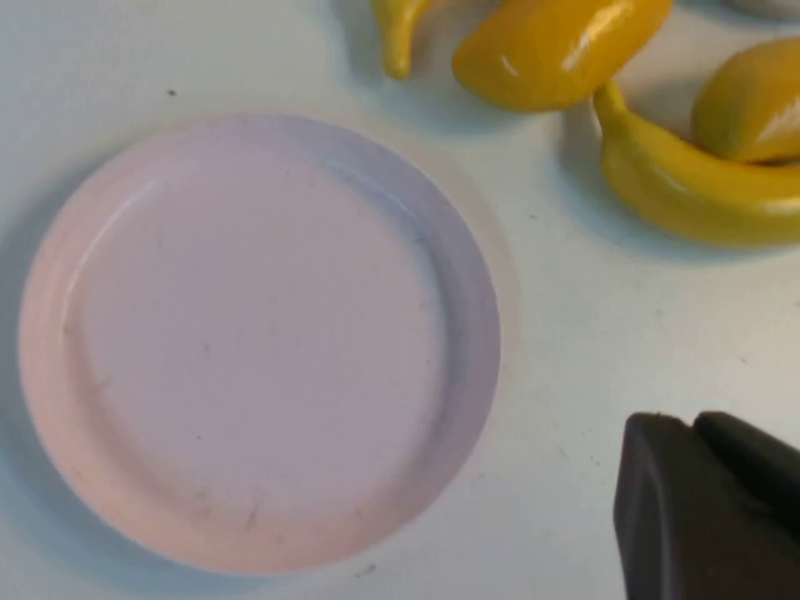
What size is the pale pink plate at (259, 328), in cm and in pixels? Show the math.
Actual size ≈ 18.7 cm
Edge pixels: (29, 402), (492, 286)
Size in pixels = √((492 − 29)² + (402 − 286)²) = 477 px
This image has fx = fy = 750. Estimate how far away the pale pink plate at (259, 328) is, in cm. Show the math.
Distance from the camera = focal length × actual size / size in pixels = 750 × 18.7 / 477 = 29.4 cm
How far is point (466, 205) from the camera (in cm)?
34.7
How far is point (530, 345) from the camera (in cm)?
33.2
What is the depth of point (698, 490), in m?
0.088
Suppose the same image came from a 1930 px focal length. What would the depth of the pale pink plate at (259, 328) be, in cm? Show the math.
Distance from the camera = focal length × actual size / size in pixels = 1930 × 18.7 / 477 = 75.7 cm
